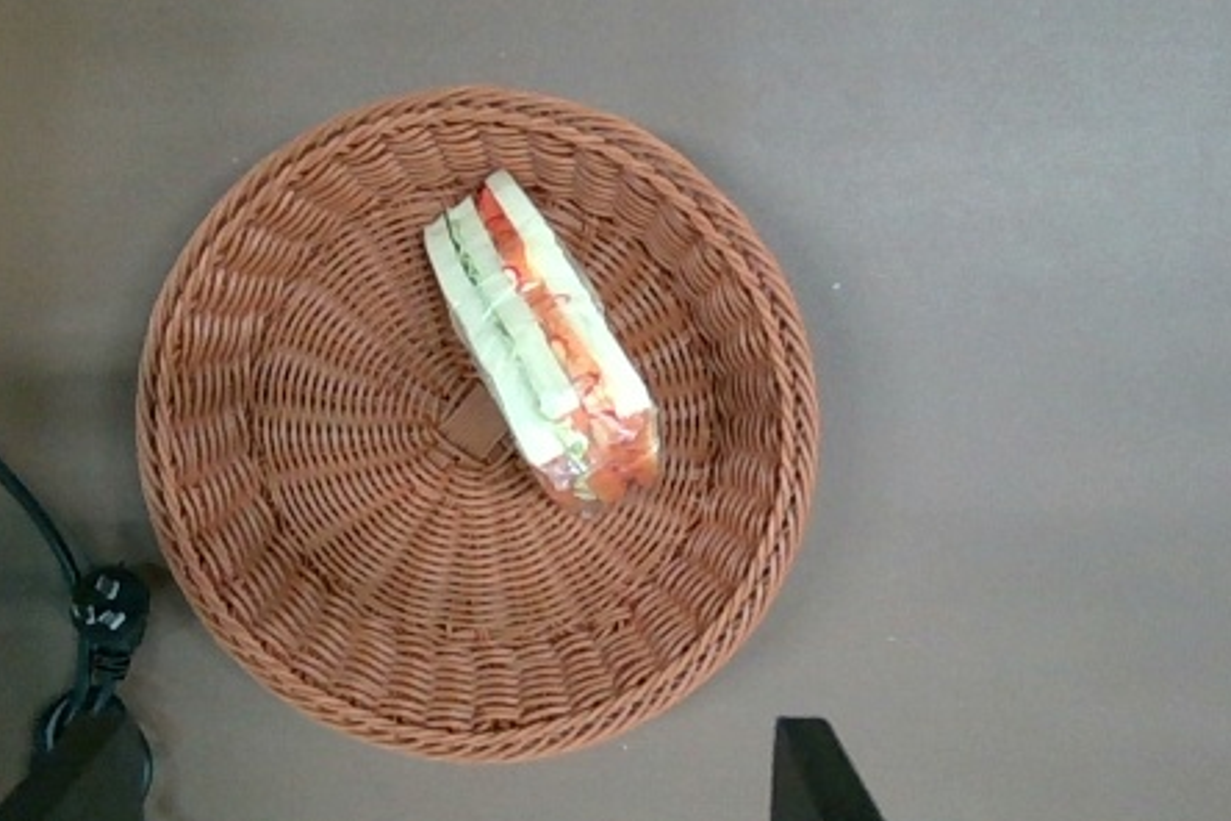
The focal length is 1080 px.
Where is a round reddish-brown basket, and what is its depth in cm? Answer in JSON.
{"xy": [286, 542], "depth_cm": 51.5}
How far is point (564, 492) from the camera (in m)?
0.388
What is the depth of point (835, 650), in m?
0.526
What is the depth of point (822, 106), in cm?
48.8
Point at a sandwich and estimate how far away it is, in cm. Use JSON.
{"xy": [544, 345], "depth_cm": 40.0}
